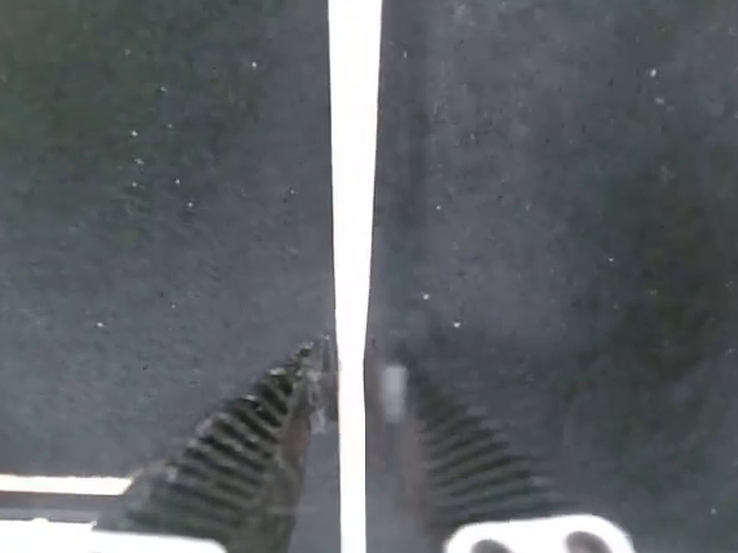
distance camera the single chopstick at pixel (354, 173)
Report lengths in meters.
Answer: About 0.136 m.
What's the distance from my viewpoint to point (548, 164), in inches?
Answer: 5.4 in.
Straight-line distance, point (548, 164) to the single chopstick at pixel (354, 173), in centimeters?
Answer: It's about 4.6 cm.
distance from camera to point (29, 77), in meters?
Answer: It's about 0.127 m away.
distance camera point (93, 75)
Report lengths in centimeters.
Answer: Approximately 12.7 cm.
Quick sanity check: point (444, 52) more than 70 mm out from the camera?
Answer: yes
